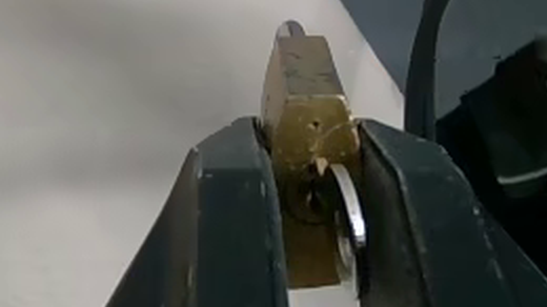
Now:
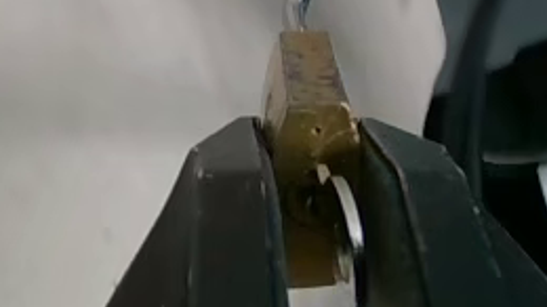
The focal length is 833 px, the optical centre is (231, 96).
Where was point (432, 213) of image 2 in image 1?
on the gripper
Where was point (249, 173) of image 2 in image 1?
on the gripper
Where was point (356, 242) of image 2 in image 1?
on the gripper
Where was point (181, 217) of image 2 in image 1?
on the gripper
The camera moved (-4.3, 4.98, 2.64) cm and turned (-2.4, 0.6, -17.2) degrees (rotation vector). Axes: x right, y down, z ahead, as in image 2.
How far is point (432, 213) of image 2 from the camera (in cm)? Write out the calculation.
Match in image 1: it moves with the camera, so can't triangulate
Estimated depth ≈ 7.5 cm
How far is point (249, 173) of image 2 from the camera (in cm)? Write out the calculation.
Match in image 1: it moves with the camera, so can't triangulate
Estimated depth ≈ 8.2 cm
